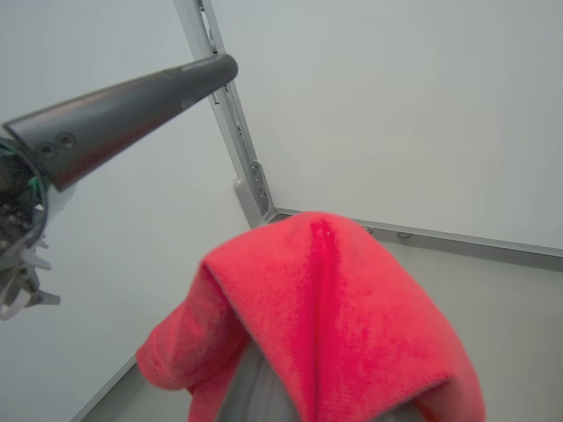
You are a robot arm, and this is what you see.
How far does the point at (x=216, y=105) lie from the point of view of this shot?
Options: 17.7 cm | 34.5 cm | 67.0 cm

67.0 cm

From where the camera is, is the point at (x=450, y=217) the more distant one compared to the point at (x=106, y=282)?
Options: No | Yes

Yes

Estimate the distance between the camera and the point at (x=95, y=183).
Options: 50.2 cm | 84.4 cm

50.2 cm

